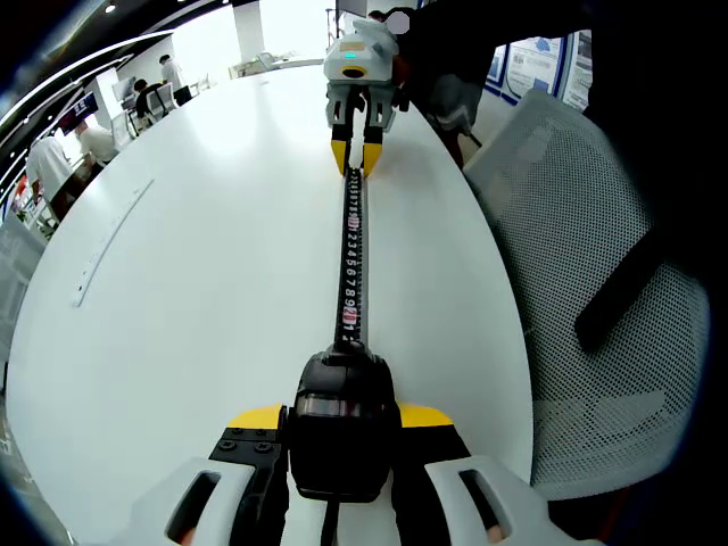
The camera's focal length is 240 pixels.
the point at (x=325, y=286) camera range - 209 mm
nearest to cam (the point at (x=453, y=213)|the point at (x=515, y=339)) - the point at (x=515, y=339)
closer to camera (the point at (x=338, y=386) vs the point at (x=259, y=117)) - the point at (x=338, y=386)
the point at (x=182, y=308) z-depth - 197 mm
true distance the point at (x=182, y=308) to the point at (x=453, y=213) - 316 mm
